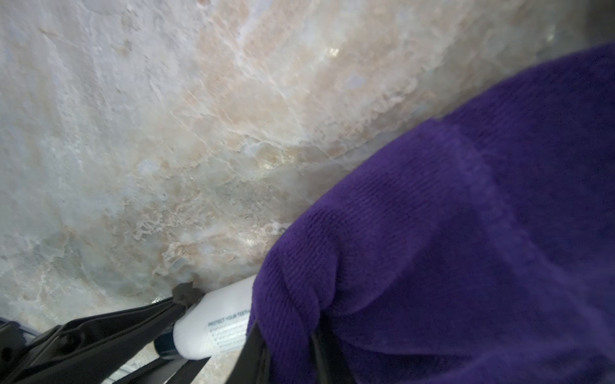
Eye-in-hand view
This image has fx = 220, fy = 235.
Query: How far to the side of the end effector does the tube at (216, 319) lie (millimetres)?
Result: left by 45mm
Query: How deep is the tube at (216, 319) relative to the fingertips, in the gripper's pointing direction (millimetres)?
Result: 14mm
Query: In the wrist cam, what up/down offset separates the end effector's pointing axis from the tube at (216, 319) (millimetres)?
Result: down by 23mm
